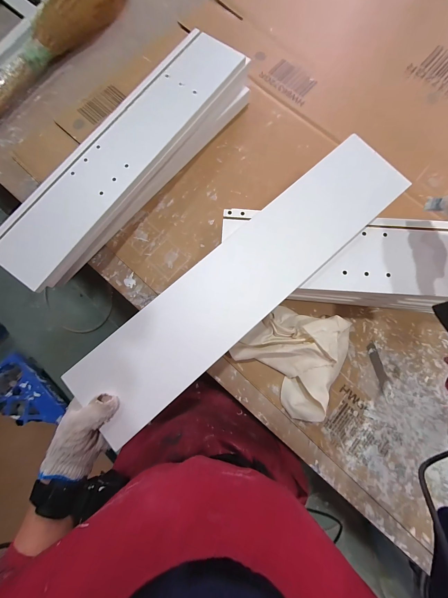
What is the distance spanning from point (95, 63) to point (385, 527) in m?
1.087

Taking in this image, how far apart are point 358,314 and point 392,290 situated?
3.91 inches

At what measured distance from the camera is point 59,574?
0.148 metres

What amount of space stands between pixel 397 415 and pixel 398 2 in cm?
94.4

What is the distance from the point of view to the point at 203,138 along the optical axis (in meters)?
0.490

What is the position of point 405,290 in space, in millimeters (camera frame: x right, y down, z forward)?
(262, -13, 343)

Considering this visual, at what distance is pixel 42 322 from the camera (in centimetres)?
118.4

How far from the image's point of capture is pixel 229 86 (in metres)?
0.451

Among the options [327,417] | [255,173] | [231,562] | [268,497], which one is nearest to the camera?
[231,562]

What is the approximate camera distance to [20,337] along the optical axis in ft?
3.929

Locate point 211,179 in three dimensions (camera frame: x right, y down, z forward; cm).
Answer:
(-2.5, -24.7, 49.1)

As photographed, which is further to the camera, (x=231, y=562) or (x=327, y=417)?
(x=327, y=417)

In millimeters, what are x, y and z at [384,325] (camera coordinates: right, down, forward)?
(290, 47, 430)

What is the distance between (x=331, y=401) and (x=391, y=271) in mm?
230

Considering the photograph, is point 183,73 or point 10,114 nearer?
point 183,73

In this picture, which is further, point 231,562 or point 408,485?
point 408,485

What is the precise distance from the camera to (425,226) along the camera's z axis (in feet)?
1.195

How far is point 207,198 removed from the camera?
0.480 metres

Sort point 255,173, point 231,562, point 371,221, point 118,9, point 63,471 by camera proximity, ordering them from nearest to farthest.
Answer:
point 231,562, point 63,471, point 371,221, point 255,173, point 118,9

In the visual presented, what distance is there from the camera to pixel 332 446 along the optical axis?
38.9 centimetres

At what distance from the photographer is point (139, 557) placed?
14.6 cm

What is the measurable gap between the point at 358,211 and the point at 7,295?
58.72 inches

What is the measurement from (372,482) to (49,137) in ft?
2.955
